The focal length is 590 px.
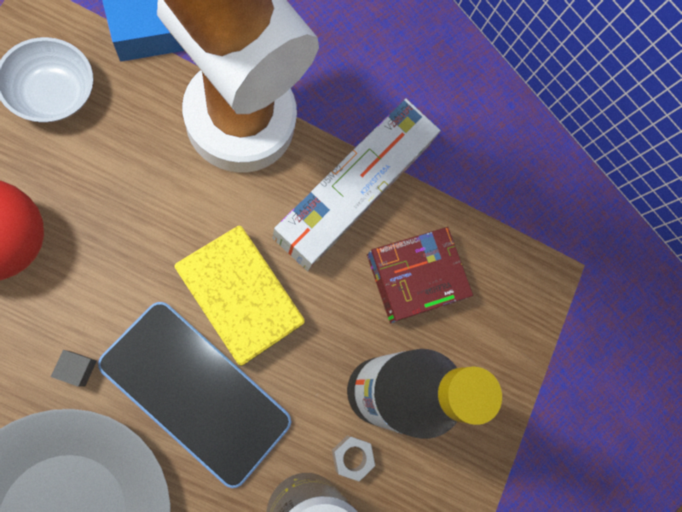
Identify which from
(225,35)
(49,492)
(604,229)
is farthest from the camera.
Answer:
(604,229)

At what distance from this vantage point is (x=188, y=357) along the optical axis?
1.669 feet

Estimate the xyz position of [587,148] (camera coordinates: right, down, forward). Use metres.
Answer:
(0.340, -0.147, 0.814)

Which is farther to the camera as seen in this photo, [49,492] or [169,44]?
[169,44]

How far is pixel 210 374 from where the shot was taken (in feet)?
1.668

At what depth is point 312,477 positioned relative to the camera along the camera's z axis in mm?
481

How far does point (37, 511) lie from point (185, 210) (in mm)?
274

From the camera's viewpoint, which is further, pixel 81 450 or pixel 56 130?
pixel 56 130

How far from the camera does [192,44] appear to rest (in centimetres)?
40.2

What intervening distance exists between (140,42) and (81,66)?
58 mm

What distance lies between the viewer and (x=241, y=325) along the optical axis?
0.502 meters

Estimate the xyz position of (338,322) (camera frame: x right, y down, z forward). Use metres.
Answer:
(-0.003, 0.062, 0.544)

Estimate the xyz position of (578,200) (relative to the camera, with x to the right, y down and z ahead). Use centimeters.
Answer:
(24.5, -5.8, 61.1)

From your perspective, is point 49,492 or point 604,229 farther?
point 604,229

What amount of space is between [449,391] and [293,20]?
25.9 cm

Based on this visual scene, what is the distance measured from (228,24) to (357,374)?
29.5 centimetres

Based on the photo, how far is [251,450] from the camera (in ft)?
1.643

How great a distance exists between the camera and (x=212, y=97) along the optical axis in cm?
47.4

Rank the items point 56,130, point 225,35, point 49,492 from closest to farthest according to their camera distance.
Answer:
point 225,35
point 49,492
point 56,130

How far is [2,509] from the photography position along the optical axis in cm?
46.6

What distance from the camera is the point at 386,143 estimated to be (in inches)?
21.55

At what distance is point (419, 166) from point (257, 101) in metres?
0.212

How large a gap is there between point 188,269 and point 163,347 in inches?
2.79
